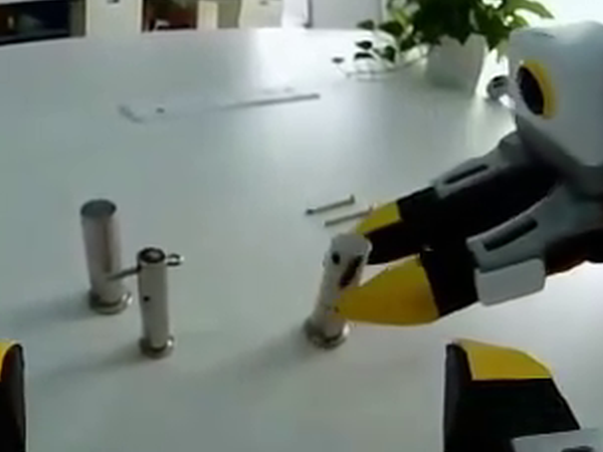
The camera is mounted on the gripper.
* **point-to-point distance the surface at (355, 367)–the surface at (12, 162):** 0.349 m
* **the surface at (295, 42) camera distance:** 1.040 m
* **the surface at (522, 291) depth value:** 0.170 m
